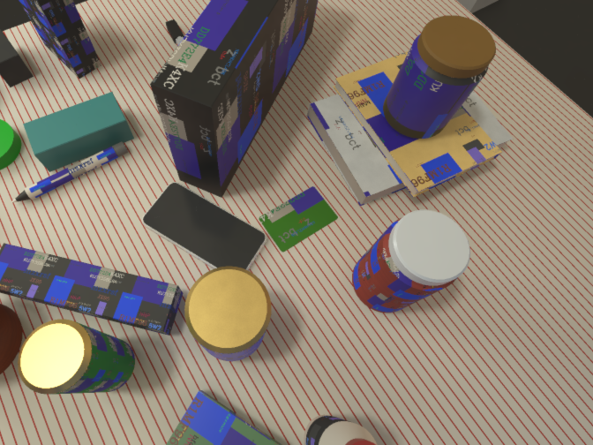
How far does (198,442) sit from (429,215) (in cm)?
29.3

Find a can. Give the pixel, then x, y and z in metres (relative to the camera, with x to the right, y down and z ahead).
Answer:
[74, 359], at (-0.163, 0.101, 0.266)

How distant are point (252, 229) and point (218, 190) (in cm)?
6.4

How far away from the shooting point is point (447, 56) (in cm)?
39.7

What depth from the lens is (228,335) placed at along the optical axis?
0.311 meters

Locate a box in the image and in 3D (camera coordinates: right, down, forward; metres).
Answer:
[3,56], at (-0.390, -0.221, 0.475)

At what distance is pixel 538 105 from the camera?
604 mm

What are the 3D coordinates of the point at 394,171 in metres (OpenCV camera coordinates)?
(0.120, -0.063, 0.495)

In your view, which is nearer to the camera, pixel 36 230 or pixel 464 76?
pixel 464 76

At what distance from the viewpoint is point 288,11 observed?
437mm

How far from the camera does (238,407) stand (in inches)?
15.32

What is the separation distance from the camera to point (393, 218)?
499mm

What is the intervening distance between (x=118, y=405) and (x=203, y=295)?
0.169m

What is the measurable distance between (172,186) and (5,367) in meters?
0.262

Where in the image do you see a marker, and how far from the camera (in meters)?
[71, 172], 0.451 meters

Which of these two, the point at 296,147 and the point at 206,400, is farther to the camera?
the point at 296,147

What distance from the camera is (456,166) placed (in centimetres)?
49.0

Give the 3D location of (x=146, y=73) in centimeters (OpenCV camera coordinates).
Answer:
(-22.0, -21.8, 54.3)

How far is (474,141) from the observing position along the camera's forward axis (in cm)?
50.8

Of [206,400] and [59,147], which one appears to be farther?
[59,147]
